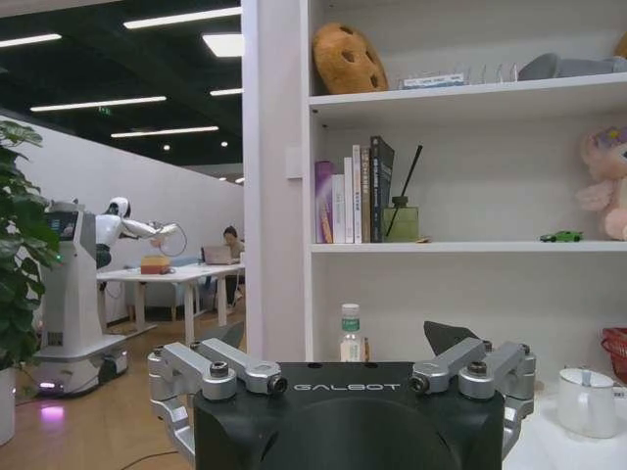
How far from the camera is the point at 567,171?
1007 millimetres

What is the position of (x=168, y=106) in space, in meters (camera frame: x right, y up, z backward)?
(-2.395, 2.208, -6.241)

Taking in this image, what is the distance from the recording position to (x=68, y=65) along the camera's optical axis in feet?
18.456

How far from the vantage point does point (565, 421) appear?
2.332ft

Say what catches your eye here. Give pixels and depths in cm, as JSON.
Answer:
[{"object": "car", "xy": [559, 237], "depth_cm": 81.6}]

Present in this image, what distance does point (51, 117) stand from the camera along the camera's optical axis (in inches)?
251.49

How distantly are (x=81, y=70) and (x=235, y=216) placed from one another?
3.185 meters

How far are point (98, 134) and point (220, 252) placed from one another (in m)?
3.363

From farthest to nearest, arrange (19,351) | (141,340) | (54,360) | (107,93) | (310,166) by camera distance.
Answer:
1. (107,93)
2. (141,340)
3. (54,360)
4. (19,351)
5. (310,166)

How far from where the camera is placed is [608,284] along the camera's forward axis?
998 mm

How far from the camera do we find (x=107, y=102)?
6165mm

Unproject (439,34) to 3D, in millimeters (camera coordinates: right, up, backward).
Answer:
(342, 572, -1055)

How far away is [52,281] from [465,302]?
8.618ft

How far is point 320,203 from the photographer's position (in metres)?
0.954

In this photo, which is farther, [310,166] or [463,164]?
[463,164]

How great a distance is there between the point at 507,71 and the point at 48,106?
716.4 cm

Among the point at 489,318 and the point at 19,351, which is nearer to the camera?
the point at 489,318

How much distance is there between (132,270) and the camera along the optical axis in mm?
3934
